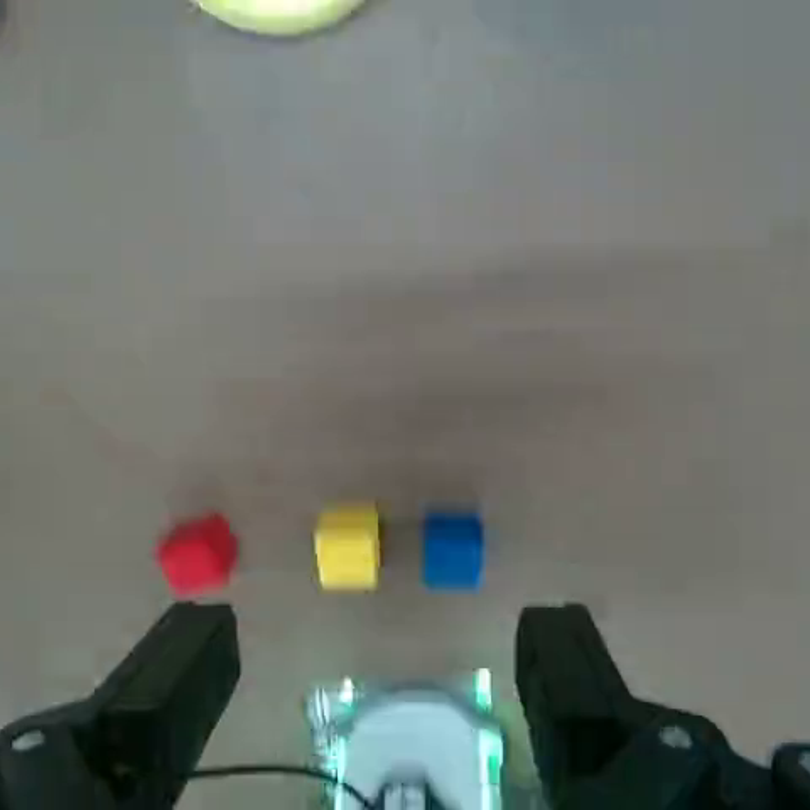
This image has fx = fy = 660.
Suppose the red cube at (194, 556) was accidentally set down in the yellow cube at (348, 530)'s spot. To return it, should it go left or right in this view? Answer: left
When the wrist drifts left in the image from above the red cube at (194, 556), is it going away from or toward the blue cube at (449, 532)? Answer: away from
